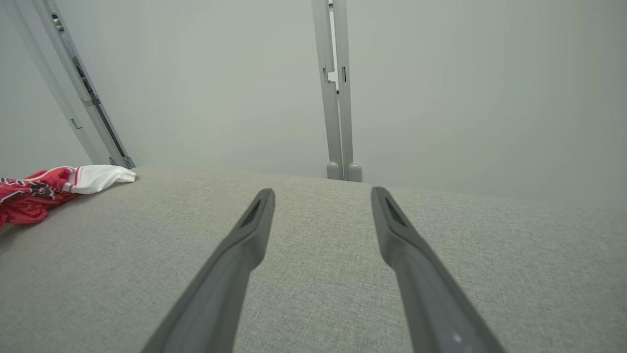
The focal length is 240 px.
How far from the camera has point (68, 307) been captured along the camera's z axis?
22.5 cm

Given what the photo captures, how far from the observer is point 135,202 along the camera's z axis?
1.300ft

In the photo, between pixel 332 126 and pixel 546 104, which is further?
pixel 332 126

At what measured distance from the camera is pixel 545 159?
524 millimetres

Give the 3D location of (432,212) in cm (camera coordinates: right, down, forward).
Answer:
(14.7, 4.5, 29.4)

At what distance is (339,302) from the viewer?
0.197m

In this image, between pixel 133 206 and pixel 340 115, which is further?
pixel 340 115

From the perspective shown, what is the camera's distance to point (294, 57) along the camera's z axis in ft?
2.076

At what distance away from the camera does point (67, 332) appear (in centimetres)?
20.3

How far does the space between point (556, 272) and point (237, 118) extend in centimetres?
80.4

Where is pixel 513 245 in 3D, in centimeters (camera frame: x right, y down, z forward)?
(19.7, 6.9, 23.0)

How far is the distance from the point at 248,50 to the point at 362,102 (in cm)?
35.4

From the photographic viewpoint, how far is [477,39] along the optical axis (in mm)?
472

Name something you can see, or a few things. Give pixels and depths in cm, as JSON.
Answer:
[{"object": "garment", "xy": [44, 188], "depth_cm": 40.3}]

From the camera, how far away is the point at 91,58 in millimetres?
911

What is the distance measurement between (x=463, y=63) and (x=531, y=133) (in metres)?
0.217

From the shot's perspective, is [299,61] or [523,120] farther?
[299,61]

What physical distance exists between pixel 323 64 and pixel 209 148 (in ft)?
1.789
